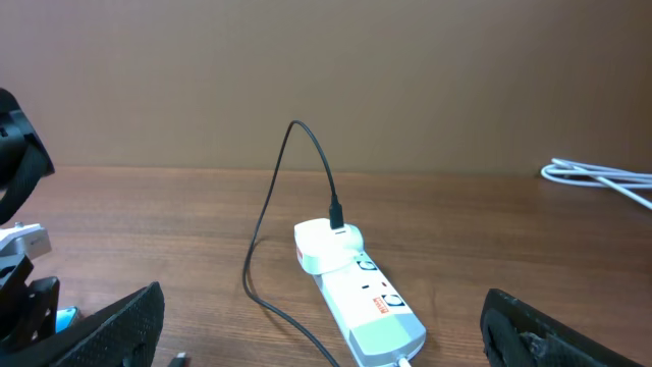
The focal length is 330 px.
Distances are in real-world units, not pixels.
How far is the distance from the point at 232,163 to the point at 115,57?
0.926 feet

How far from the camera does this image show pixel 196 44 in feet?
1.876

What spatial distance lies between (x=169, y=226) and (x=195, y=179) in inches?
6.49

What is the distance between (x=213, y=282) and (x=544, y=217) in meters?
0.460

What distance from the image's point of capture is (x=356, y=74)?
566 millimetres

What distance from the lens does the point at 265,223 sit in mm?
482

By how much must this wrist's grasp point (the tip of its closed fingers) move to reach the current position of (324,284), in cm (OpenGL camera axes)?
(0.2, -6.9, -24.0)

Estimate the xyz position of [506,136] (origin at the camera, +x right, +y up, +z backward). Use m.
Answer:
(0.327, 0.082, -0.583)

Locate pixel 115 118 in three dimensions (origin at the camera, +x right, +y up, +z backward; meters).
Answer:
(-0.413, 0.127, -0.654)

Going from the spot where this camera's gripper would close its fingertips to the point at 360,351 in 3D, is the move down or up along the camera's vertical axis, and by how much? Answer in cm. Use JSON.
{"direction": "down", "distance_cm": 10.2}

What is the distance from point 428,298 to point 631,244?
0.294 m

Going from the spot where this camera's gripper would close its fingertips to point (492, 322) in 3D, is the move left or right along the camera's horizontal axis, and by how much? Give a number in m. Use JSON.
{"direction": "right", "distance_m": 0.046}

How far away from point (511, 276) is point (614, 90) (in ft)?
1.307

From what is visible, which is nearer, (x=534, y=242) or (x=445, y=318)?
(x=445, y=318)

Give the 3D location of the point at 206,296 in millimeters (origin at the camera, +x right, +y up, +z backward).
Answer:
(-125, -122, -352)

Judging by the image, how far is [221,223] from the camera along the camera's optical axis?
485mm

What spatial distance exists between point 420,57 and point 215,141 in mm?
407

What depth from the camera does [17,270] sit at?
0.236 meters

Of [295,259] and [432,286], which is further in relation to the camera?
[295,259]

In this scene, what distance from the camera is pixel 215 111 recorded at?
0.624 m

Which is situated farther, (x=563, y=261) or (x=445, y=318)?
(x=563, y=261)

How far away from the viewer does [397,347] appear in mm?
264

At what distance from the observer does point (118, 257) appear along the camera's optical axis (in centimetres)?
41.7

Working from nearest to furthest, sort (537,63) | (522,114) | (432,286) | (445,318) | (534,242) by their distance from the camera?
(445,318) → (432,286) → (534,242) → (537,63) → (522,114)

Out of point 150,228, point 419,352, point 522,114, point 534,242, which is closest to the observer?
point 419,352

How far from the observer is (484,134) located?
0.586 meters

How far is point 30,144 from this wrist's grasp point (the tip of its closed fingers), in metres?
0.234
